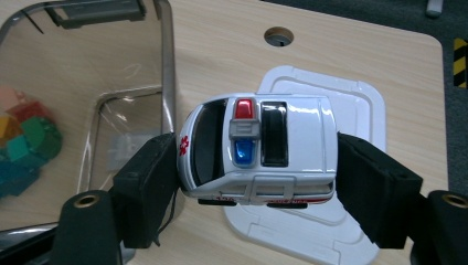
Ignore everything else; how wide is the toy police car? 2.2 inches
